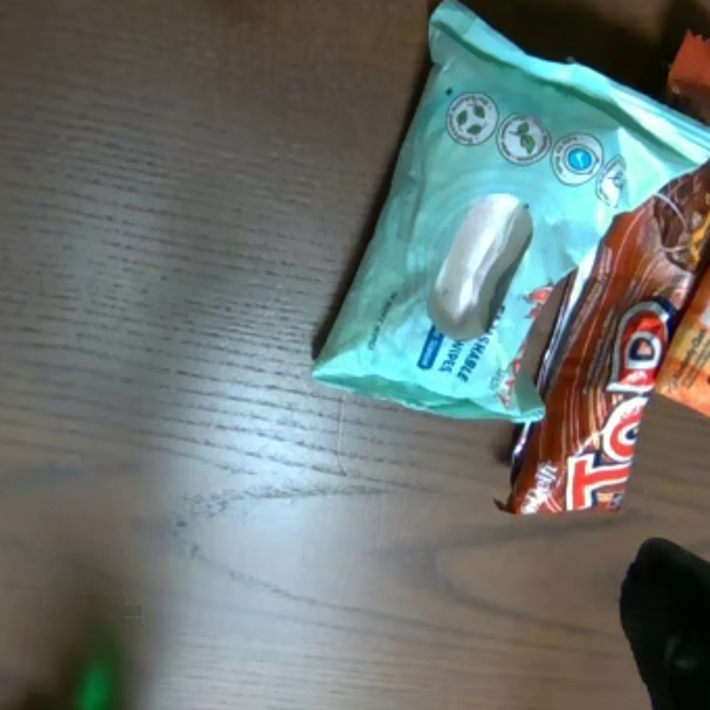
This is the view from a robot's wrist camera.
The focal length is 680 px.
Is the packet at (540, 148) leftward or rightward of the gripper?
Right.
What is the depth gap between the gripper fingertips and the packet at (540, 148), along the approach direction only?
111 mm.
